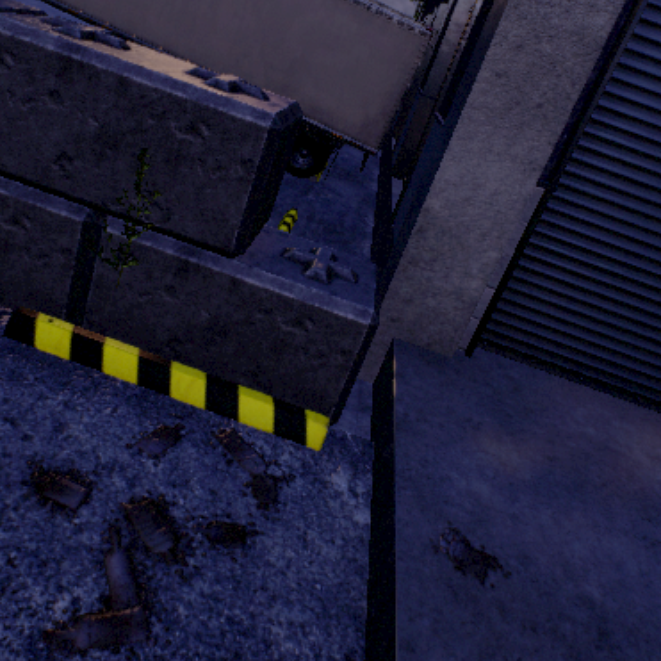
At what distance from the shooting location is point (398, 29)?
10849mm

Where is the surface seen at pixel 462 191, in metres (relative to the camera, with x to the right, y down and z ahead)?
(0.97, -1.04, 4.10)

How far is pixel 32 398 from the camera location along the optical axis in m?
3.37

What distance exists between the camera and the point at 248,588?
9.46 ft

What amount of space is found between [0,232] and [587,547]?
13.4ft

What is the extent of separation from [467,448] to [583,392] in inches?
71.4

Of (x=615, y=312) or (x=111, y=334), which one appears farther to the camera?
(x=615, y=312)

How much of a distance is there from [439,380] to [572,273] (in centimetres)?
148

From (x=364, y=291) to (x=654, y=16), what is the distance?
2.80 meters

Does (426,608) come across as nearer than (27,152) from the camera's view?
Yes

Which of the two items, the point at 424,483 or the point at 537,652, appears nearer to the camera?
the point at 537,652

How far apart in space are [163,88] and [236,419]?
2.13m

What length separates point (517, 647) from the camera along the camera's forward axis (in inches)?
105

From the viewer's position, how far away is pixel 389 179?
10689 mm

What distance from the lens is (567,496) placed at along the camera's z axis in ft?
12.1

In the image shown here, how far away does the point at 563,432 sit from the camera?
14.3ft

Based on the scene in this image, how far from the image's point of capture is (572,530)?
345 centimetres

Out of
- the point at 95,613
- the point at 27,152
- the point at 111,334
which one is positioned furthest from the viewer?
the point at 111,334

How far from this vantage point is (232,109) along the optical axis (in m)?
3.23

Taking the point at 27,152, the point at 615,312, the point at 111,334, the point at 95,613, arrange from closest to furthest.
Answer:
the point at 95,613 < the point at 27,152 < the point at 111,334 < the point at 615,312

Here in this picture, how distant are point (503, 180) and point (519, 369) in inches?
67.8

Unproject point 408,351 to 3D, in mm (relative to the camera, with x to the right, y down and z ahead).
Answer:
(612, 137, 4580)

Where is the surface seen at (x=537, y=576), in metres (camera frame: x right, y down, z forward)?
(1.01, 1.17, 3.05)
